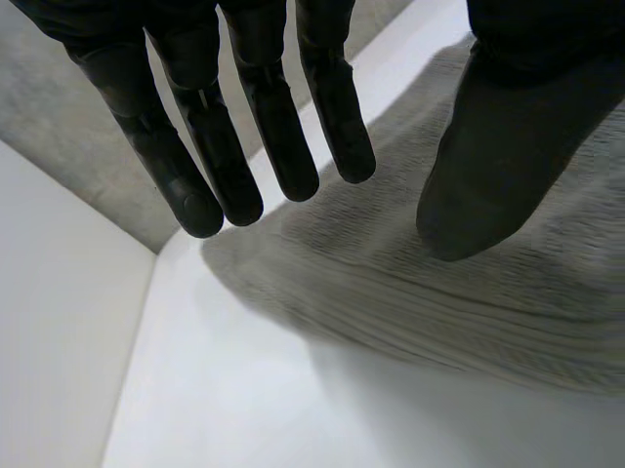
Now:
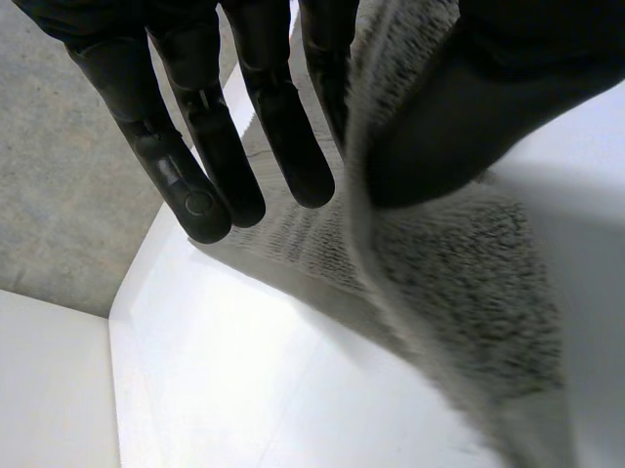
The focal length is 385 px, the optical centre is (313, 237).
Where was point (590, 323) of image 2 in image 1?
out of view
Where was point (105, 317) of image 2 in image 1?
[156, 253]
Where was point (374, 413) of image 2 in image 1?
out of view
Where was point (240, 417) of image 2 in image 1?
[218, 426]
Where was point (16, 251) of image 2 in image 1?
[104, 170]
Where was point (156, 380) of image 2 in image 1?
[170, 341]
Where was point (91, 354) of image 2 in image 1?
[131, 285]
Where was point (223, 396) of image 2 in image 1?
[213, 395]
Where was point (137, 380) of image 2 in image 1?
[156, 330]
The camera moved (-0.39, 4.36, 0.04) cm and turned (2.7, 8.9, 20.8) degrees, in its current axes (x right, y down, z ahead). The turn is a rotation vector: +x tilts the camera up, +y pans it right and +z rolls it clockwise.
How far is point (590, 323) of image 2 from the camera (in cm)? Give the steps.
In image 1: out of view, so can't triangulate
Depth by eye ≈ 11.5 cm
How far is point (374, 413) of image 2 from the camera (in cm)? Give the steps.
In image 1: out of view, so can't triangulate
Depth by eye ≈ 15.6 cm
